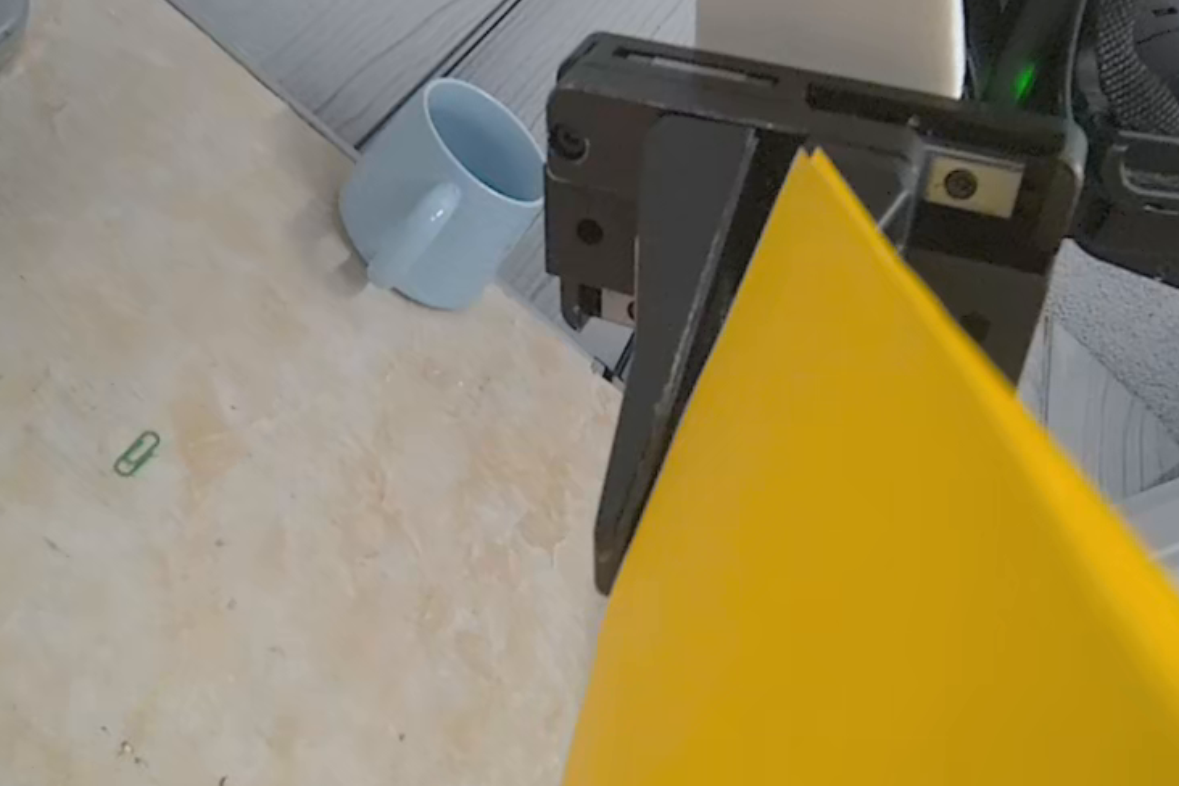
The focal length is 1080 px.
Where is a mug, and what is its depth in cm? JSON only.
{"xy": [442, 197], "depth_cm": 57.6}
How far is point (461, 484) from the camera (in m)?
0.575
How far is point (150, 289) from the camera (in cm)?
50.4
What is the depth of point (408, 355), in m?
0.601
